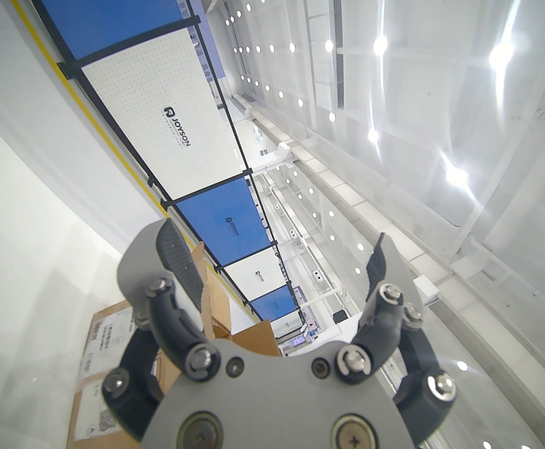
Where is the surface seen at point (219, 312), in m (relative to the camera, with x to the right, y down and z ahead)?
(-0.162, 0.244, 0.560)

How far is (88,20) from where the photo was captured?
1.35 m

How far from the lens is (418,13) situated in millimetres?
3447

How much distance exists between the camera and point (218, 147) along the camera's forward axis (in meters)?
2.28

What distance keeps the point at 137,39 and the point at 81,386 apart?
2329 mm

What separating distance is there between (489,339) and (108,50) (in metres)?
7.71

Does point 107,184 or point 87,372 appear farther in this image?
point 107,184

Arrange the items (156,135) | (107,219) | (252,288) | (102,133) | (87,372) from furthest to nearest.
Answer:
1. (252,288)
2. (156,135)
3. (102,133)
4. (107,219)
5. (87,372)

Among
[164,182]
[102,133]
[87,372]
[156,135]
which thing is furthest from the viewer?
[164,182]

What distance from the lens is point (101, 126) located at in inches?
69.46

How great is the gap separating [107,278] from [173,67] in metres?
2.08

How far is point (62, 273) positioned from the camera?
34.2cm

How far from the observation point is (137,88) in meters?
1.74

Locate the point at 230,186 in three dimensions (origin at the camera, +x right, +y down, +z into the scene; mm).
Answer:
(-610, -492, 2620)

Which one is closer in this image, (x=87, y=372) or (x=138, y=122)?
(x=87, y=372)

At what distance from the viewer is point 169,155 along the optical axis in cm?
217.6

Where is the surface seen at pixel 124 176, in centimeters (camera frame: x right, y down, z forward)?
(-144.9, -45.8, 186.8)

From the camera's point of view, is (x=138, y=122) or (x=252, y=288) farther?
(x=252, y=288)

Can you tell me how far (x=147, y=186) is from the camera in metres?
2.22

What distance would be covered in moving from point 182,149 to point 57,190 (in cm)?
127.0

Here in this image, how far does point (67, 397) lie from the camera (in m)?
0.26

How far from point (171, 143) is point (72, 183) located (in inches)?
42.36

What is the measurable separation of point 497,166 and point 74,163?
6418mm
